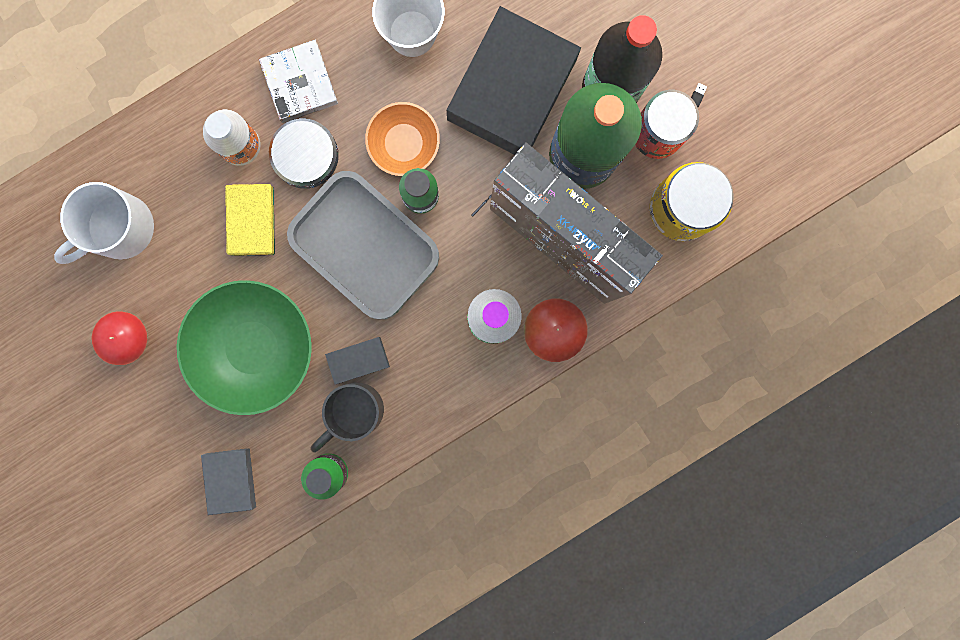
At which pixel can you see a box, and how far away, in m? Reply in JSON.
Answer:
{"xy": [298, 81], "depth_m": 1.646}

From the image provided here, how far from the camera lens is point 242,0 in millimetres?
2423

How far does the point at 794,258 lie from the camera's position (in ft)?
7.937

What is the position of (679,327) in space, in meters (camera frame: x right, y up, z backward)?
(0.369, -0.014, -2.414)

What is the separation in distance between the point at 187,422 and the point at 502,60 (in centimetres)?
60.3

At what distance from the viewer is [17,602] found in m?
1.652

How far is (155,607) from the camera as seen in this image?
65.09 inches

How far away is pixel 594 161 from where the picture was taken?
143.9 centimetres

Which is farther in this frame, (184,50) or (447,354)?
(184,50)

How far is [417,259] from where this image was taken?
1664mm

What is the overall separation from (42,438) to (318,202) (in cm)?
46.1

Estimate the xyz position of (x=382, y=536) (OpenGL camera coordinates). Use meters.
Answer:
(-0.179, -0.398, -2.400)

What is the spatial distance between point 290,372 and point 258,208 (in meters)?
0.210

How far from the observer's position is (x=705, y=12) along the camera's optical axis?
1.679 meters

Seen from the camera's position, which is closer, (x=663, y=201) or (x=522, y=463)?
(x=663, y=201)

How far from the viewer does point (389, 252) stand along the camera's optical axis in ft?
5.460

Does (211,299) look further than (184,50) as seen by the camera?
No

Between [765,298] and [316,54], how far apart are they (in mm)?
1104
